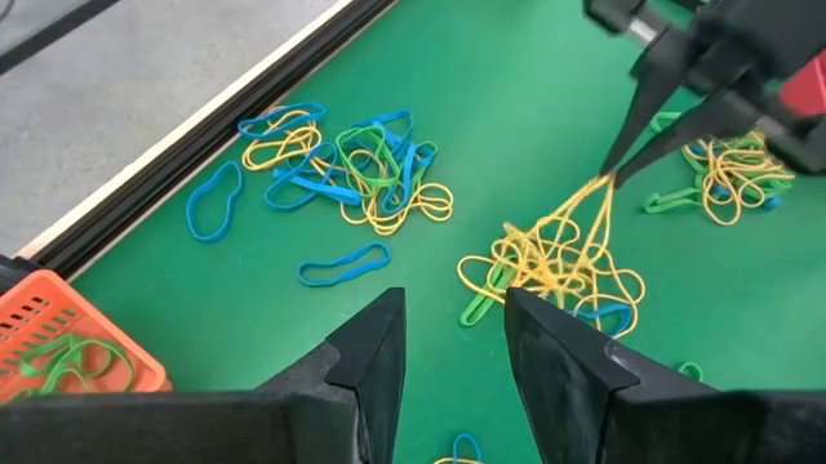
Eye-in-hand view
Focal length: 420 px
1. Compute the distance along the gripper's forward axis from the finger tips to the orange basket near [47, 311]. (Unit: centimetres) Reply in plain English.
It's 14.5 cm.
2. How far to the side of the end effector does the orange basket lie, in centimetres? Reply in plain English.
For the orange basket: 25.8 cm to the left.
